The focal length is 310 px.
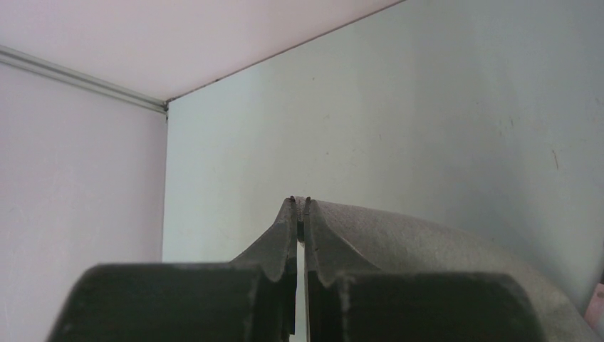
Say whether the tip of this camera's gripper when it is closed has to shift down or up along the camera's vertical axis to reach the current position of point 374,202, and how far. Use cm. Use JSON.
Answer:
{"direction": "down", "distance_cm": 3.6}

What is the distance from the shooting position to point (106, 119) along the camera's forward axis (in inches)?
32.34

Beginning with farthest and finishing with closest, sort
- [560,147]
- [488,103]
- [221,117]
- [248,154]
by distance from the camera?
[221,117]
[248,154]
[488,103]
[560,147]

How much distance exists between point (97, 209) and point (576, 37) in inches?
39.46

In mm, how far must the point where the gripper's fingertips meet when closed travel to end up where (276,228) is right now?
47

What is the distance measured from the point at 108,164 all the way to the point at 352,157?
26.11 inches

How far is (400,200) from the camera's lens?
0.493 meters

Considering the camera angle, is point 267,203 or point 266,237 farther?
point 267,203

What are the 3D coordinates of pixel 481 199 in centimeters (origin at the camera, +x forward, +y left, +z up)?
(43.0, -25.0, -4.0)

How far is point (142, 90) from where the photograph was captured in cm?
85.0

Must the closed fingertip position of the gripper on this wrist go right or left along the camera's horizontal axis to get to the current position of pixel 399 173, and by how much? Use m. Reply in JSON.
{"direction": "right", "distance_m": 0.157}

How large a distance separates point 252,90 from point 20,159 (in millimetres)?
529

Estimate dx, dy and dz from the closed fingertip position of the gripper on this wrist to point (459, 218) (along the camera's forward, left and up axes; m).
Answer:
(0.292, -0.226, -0.051)

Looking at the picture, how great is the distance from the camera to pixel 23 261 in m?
0.649

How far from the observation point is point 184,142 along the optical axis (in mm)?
838

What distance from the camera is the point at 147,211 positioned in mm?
886

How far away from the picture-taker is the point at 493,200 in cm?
42.2

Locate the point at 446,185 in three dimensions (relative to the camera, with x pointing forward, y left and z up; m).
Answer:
(0.458, -0.213, -0.022)

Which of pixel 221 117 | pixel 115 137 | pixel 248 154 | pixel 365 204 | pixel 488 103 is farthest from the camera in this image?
pixel 115 137

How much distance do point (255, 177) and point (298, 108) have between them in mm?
176

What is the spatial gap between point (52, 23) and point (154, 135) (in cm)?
40.1

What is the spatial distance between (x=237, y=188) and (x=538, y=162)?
1.813ft

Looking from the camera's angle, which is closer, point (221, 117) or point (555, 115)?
point (555, 115)

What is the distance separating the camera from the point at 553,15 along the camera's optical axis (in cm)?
41.4

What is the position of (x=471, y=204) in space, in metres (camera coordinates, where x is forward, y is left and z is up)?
(0.437, -0.238, -0.047)

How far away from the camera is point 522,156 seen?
410 millimetres

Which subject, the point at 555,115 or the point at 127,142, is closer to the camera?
the point at 555,115
